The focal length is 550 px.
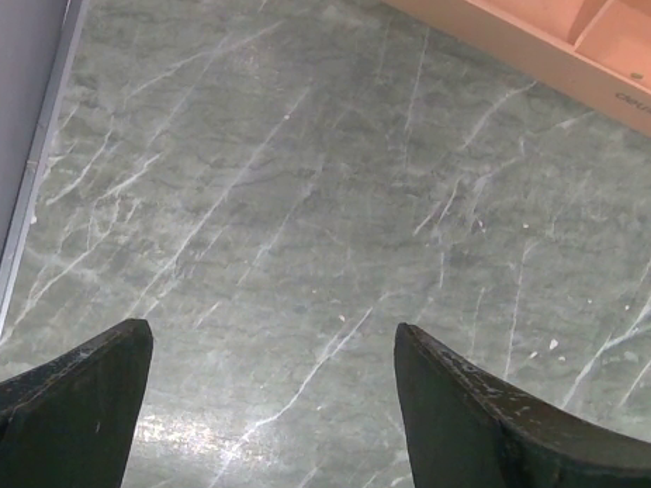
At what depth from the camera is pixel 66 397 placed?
96 mm

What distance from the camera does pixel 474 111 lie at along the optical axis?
32.5 centimetres

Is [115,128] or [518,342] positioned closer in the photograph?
[115,128]

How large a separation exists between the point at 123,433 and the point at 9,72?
25.2 cm

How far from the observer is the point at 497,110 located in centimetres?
32.6

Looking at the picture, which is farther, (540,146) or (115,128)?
(540,146)

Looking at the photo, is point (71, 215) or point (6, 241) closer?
point (71, 215)

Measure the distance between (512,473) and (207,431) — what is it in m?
0.262

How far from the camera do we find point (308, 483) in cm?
31.7

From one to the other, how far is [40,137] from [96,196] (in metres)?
0.052

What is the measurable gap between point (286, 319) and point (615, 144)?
218mm

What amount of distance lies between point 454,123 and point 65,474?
0.282 meters

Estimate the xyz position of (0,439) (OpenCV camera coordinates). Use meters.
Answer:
(-0.047, 0.028, 0.074)

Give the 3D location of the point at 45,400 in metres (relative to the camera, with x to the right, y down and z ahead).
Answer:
(-0.047, 0.026, 0.088)

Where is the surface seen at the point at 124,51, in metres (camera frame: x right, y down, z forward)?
(-0.113, -0.108, 0.306)

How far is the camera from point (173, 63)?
1.013ft

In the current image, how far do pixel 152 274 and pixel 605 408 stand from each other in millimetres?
279

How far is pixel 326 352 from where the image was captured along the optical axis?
0.318 metres

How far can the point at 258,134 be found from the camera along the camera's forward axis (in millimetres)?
314

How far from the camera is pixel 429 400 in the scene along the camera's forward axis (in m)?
0.123

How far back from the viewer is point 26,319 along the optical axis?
0.301 metres
